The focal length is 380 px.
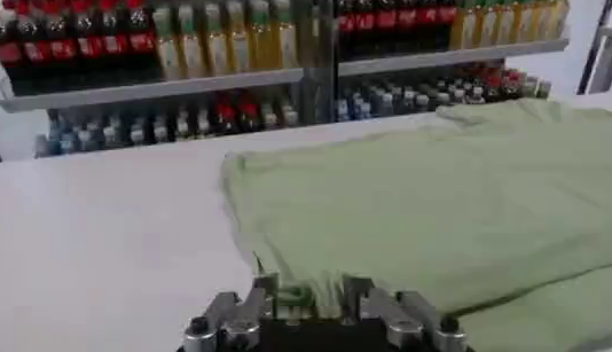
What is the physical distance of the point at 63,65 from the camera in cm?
107.0

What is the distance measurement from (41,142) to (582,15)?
2657mm

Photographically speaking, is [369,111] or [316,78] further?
[369,111]

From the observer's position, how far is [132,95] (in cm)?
112.3

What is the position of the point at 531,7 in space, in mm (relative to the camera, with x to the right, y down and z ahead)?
(772, -578, 1352)

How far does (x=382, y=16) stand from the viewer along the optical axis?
4.100ft

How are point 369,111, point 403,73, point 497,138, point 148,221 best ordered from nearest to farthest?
point 148,221
point 497,138
point 369,111
point 403,73

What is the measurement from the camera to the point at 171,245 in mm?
315

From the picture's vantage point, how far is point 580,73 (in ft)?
7.59

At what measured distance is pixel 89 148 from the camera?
3.810 ft

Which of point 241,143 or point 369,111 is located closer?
point 241,143

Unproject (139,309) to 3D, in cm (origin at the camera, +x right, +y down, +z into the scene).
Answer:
(-11.6, 9.2, 25.2)

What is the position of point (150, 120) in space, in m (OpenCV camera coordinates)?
(-0.547, -0.193, 1.311)

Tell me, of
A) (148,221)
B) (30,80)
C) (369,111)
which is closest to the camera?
(148,221)

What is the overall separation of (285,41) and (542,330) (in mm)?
1118

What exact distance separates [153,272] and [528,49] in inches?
60.26

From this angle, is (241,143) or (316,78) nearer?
(241,143)

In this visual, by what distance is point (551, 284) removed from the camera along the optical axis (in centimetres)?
26.0

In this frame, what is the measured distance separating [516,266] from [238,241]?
0.21 meters

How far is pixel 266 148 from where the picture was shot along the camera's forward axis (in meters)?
0.49

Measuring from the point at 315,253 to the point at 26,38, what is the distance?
3.758ft

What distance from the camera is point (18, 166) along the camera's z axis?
1.539ft

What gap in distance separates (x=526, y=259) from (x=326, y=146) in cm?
26.0
